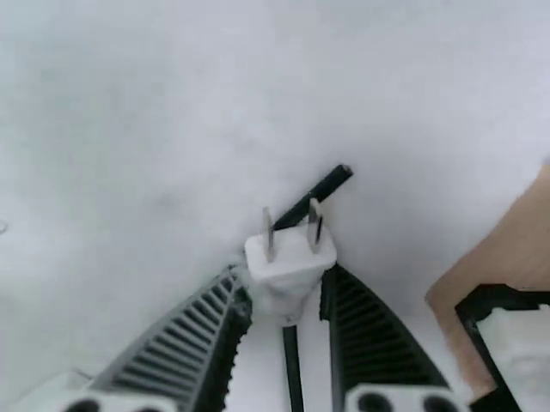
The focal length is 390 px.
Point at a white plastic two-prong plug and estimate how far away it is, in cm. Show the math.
Pixel: (289, 259)
Endpoints: (256, 235), (321, 276)
Size in pixels = sqrt((321 - 256)^2 + (276 - 235)^2) = 77 px
Physical size ≈ 2.2 cm
Distance from the camera = focal length * physical size / size in pixels = 390 * 2.2 / 77 = 11.1 cm
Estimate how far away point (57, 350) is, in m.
0.162
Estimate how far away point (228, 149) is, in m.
0.101
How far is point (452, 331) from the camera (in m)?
0.148
